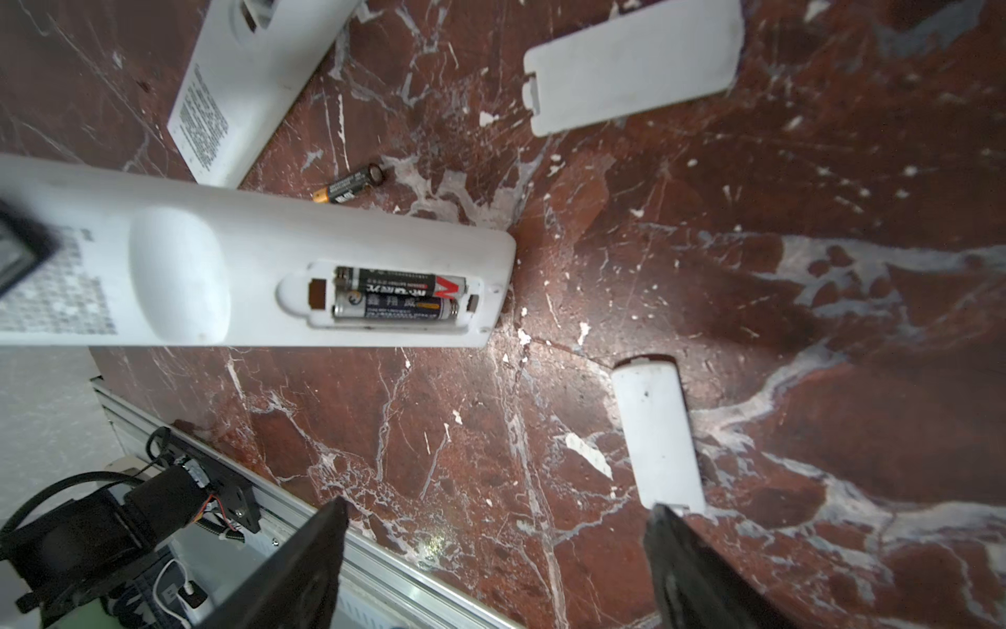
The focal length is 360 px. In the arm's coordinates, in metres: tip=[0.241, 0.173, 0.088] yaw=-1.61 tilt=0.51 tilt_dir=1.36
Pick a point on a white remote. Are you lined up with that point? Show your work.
White remote: pixel (261, 261)
Going straight down, the gripper lands at: (571, 374)
Offset right in the image ≈ -0.076 m
Offset up in the image ≈ 0.056 m
Image right, in the arm's axes = (cos(yaw), sin(yaw)) = (cos(-1.61), sin(-1.61)) = (-0.039, -0.999)
Image up, in the arm's axes = (-sin(yaw), cos(yaw)) = (0.999, -0.039)
Move = offset right × image right + offset up × image up = -0.076 × (-0.039, -0.999) + 0.056 × (0.999, -0.039) = (0.059, 0.074) m
Goal = tip + move = (0.241, 0.173) + (0.059, 0.074) = (0.300, 0.247) m
Distance to move = √(0.059² + 0.074²) = 0.095 m
Lined up (within 0.02 m)? 0.095 ≥ 0.02, so no
